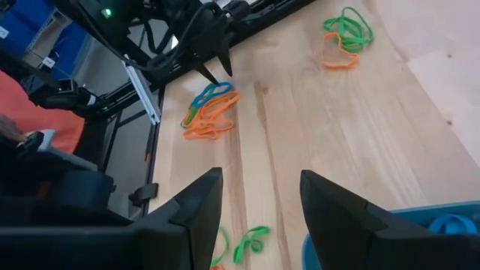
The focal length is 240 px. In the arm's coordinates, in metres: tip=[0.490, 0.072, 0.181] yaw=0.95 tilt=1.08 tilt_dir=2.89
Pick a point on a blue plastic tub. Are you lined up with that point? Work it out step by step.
Blue plastic tub: pixel (421, 214)
Spot straight below the gripper: (354, 244)
Gap right in the image ≈ 0.058 m
Gap up in the image ≈ 0.006 m
Image right, in the arm's axes = (cos(yaw), sin(yaw)) = (cos(0.95), sin(0.95)) = (0.582, 0.813)
Image up, in the arm's axes = (-sin(yaw), cos(yaw)) = (-0.813, 0.582)
Move = gap right × image right + gap up × image up = 0.058 × (0.582, 0.813) + 0.006 × (-0.813, 0.582) = (0.029, 0.051) m
New position = tip + move = (0.490, 0.072) + (0.029, 0.051) = (0.519, 0.123) m
Length of the move = √(0.029² + 0.051²) = 0.059 m
Lined up (within 0.02 m)? 0.059 ≥ 0.02, so no
